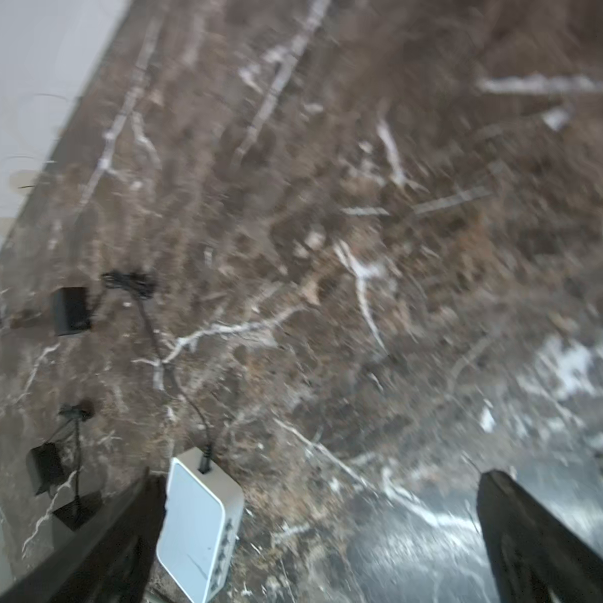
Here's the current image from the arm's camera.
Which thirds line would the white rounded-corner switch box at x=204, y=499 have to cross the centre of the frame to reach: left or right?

right

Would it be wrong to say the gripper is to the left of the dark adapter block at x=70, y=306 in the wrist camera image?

yes

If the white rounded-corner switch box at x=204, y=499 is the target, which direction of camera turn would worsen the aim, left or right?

right

